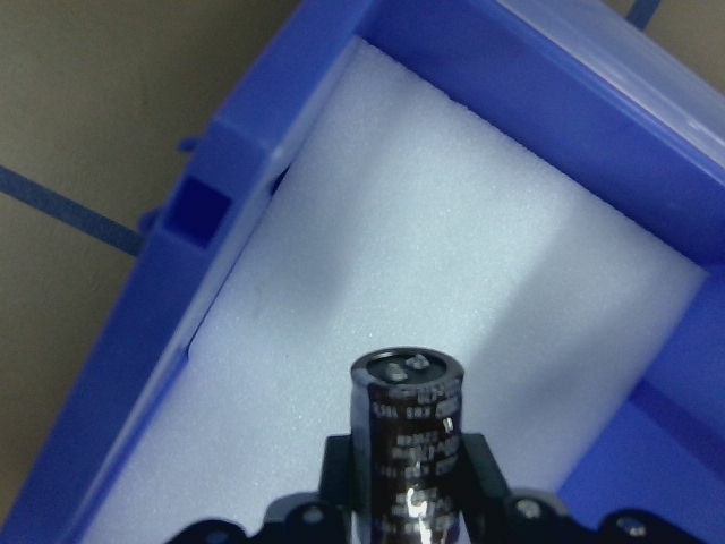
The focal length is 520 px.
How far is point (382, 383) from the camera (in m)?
0.128
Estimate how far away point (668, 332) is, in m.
0.263
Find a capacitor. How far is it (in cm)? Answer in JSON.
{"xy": [406, 388], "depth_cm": 12.5}
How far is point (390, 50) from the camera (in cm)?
21.6
